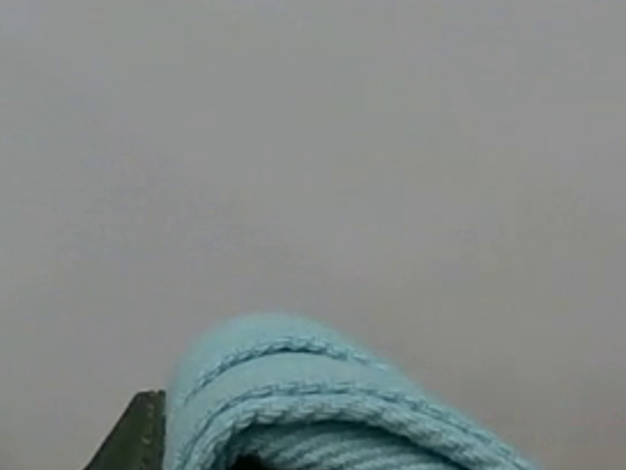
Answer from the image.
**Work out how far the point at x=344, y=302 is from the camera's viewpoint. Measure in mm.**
About 645 mm.

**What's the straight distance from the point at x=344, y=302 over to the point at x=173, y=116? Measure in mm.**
About 177 mm.

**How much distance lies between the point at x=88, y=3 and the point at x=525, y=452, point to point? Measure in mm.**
About 447 mm.

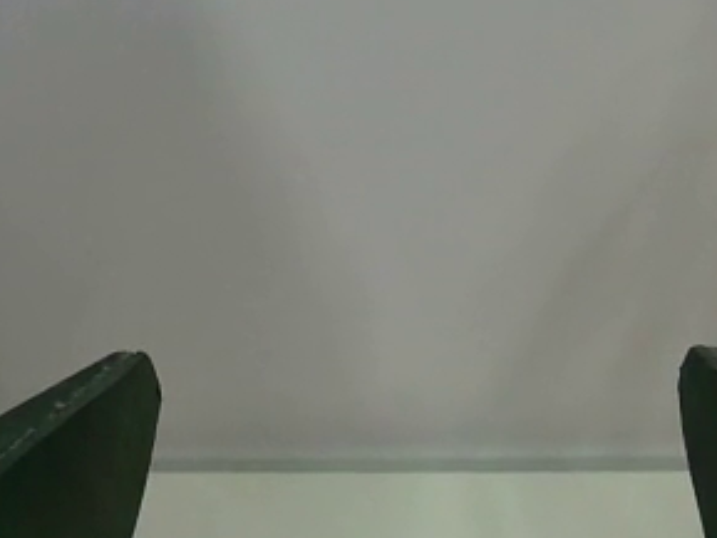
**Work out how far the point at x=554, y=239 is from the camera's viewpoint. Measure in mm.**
About 725 mm.

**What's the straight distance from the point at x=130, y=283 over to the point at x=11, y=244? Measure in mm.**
About 88 mm.

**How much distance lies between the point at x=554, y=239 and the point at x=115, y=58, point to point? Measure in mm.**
About 339 mm.

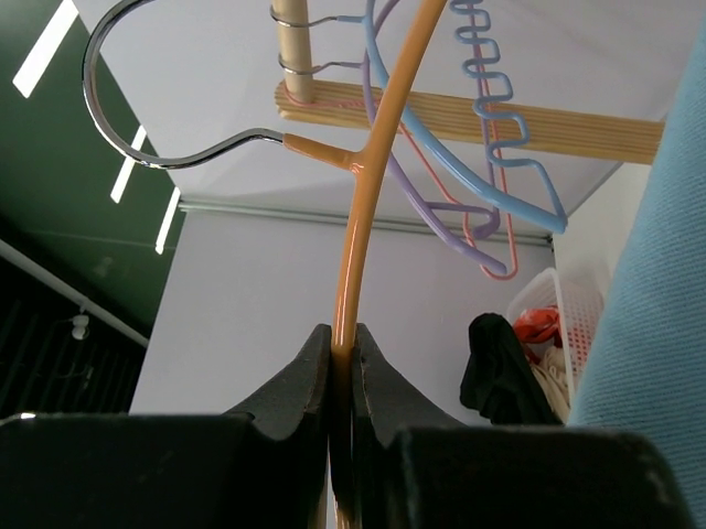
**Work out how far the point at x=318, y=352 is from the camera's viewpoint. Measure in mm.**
About 113 mm.

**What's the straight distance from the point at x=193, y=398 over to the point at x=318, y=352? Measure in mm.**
About 922 mm.

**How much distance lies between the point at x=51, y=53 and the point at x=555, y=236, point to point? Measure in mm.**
About 1501 mm.

